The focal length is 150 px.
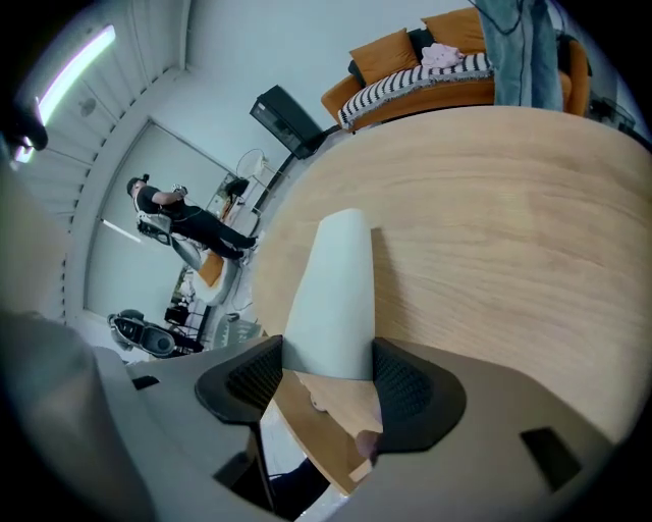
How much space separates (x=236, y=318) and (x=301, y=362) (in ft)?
3.169

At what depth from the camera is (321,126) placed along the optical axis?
1.778m

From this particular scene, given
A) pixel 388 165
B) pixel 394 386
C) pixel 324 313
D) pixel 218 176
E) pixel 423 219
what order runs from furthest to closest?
pixel 218 176 > pixel 388 165 > pixel 423 219 > pixel 324 313 > pixel 394 386

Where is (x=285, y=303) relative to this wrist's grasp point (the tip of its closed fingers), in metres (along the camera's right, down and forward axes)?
(-0.058, 0.010, 0.130)

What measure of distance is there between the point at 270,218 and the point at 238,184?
1.066m

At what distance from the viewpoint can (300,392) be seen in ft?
0.906

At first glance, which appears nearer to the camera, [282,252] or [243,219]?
[282,252]

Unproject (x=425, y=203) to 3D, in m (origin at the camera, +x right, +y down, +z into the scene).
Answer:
(0.108, -0.066, 0.146)

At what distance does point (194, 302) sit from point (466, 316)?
10.506 ft

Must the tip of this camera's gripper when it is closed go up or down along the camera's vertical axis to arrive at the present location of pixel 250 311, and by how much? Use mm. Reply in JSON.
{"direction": "down", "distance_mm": 376}

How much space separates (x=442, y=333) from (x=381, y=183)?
20.1cm

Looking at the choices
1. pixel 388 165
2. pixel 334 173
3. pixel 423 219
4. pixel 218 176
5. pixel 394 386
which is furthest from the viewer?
pixel 218 176

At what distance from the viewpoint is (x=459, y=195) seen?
0.400ft

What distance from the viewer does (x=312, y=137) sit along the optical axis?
1.792 meters

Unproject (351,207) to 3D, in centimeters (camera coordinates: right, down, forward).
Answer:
(3.8, -8.4, 22.1)

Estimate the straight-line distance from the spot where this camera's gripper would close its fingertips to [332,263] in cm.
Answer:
5.5

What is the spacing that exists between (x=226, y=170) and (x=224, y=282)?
1.859m

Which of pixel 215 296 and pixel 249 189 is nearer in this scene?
pixel 215 296

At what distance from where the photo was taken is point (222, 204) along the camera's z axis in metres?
2.203

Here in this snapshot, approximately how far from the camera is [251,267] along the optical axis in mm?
1649

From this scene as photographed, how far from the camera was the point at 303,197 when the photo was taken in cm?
35.0

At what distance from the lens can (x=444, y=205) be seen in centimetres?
13.1

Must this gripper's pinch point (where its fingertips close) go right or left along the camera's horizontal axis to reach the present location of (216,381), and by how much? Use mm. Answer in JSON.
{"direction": "left", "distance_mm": 38}

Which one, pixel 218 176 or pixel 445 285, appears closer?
pixel 445 285

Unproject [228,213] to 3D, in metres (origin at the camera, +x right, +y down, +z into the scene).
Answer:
(-1.539, -0.792, 2.128)

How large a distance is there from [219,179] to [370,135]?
2.812m

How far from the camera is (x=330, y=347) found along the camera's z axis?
8.1 cm
